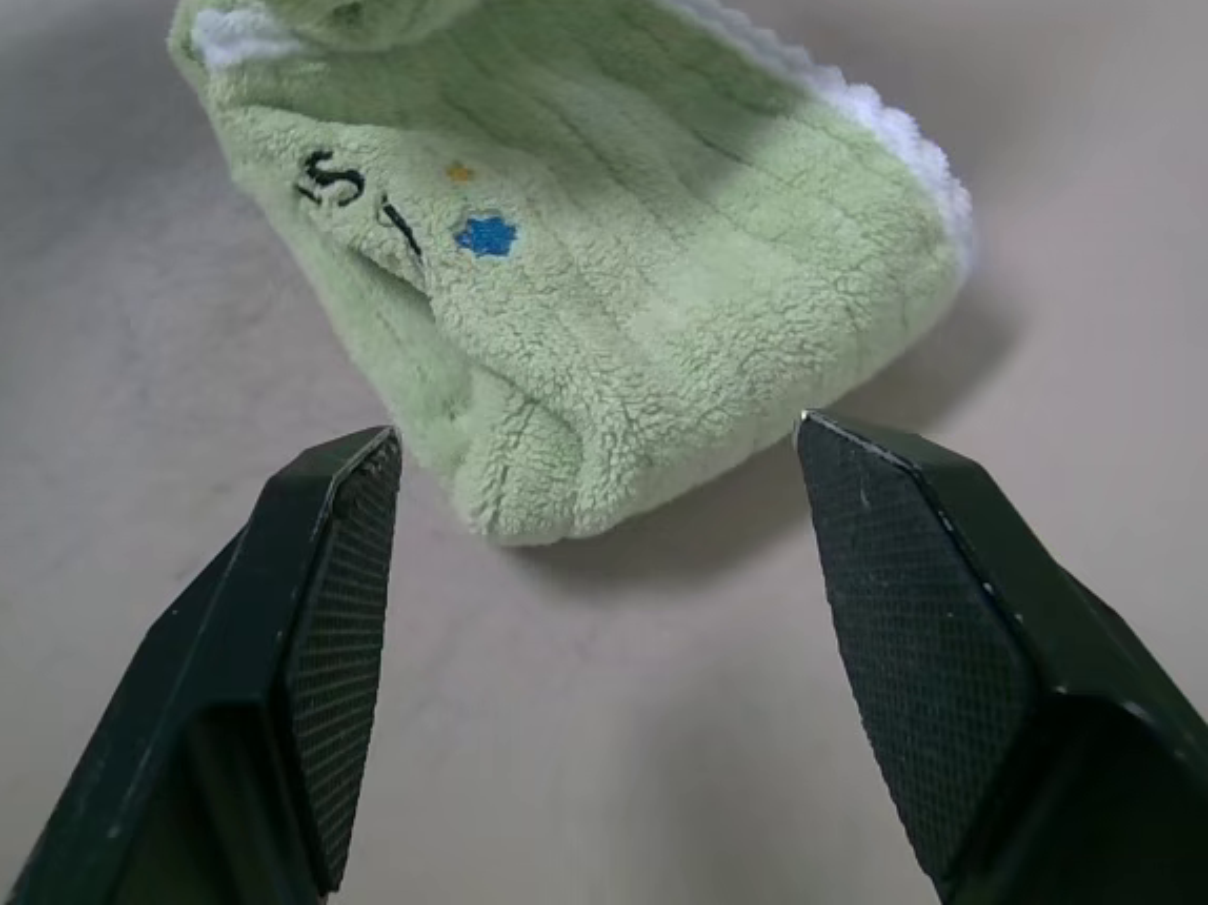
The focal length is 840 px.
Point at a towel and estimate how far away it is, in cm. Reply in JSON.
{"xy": [600, 297], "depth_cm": 14.9}
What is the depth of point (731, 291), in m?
0.147
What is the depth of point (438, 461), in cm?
15.0
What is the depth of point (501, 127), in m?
0.176
